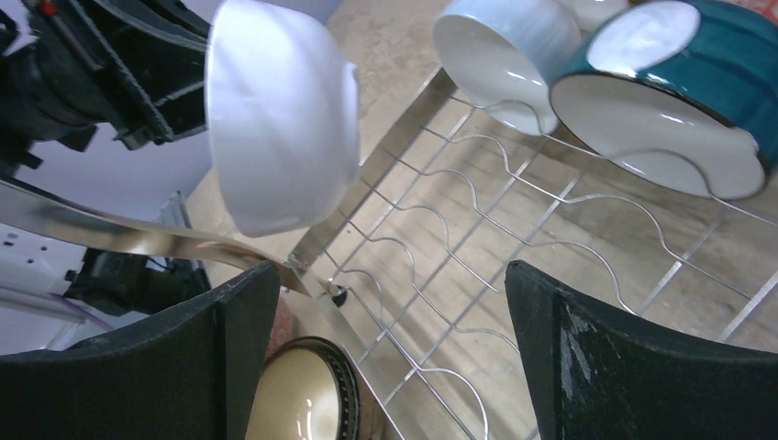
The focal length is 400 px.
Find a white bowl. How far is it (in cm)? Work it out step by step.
Location: (282, 87)
Endpoints: (208, 118), (357, 116)
Apparent size = sqrt((357 - 208)**2 + (118 - 116)**2) = 149 px
Actual size ~ 6.2 cm
Depth = focal length * actual size / apparent size = 400 * 6.2 / 149 = 16.6 cm
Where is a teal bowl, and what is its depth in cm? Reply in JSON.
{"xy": [662, 118], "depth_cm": 21.9}
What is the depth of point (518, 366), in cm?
28.6
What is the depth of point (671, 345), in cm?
7.0
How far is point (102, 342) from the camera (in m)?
0.076
